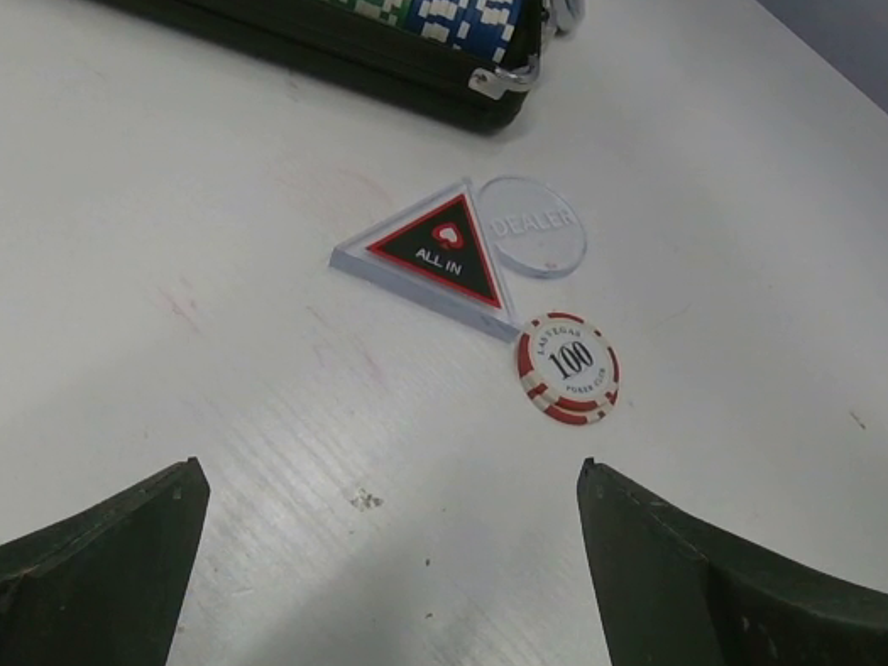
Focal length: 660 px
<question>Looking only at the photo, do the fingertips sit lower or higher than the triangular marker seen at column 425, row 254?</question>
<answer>lower</answer>
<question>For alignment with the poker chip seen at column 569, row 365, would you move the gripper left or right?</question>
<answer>right</answer>
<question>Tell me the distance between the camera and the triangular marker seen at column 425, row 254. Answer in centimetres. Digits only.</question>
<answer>23.8</answer>
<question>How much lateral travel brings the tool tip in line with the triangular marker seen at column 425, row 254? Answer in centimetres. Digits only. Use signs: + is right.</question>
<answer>+0.9</answer>
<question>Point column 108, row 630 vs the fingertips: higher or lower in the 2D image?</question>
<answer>lower</answer>
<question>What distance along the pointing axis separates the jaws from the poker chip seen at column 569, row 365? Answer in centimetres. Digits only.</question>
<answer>8.3</answer>
